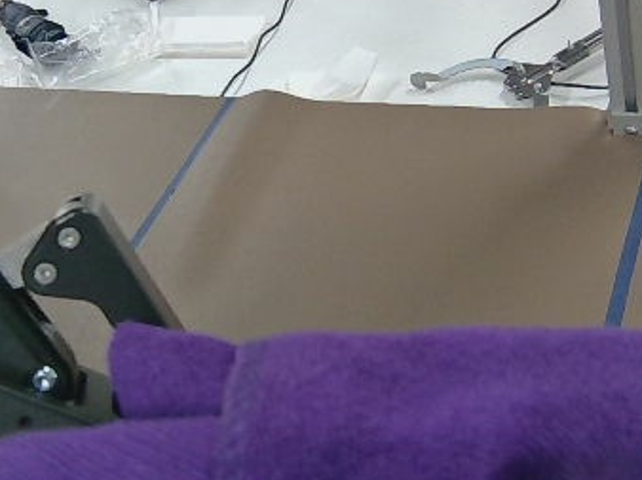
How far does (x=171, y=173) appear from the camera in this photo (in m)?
0.81

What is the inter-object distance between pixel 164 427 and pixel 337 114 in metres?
0.64

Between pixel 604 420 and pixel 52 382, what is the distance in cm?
13.0

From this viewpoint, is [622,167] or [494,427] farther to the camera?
[622,167]

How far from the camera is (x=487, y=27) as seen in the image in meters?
0.98

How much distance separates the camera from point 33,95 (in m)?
0.98

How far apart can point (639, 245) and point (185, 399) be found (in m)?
0.47

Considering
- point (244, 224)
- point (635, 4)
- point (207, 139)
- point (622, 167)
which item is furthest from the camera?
point (207, 139)

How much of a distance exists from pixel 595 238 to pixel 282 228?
241 mm

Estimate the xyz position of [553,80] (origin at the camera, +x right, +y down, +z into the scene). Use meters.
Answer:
(0.233, -0.160, 0.883)

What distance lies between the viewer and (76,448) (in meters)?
0.17

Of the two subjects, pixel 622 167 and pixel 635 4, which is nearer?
pixel 635 4

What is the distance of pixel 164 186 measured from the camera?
798mm

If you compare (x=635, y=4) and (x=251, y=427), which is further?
(x=635, y=4)

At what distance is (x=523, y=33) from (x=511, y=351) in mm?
838

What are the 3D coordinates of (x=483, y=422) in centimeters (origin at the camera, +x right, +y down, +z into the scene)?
(2.9, 3.3, 16.5)

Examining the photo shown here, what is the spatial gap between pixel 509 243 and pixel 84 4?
0.92m

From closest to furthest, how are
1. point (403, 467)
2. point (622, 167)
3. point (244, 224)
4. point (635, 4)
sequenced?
1. point (403, 467)
2. point (635, 4)
3. point (622, 167)
4. point (244, 224)

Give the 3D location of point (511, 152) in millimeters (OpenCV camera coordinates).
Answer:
(149, -69, 691)

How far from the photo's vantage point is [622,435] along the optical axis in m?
0.17

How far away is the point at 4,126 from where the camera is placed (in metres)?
0.96

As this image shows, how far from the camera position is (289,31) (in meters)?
1.10

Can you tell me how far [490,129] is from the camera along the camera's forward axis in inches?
28.17
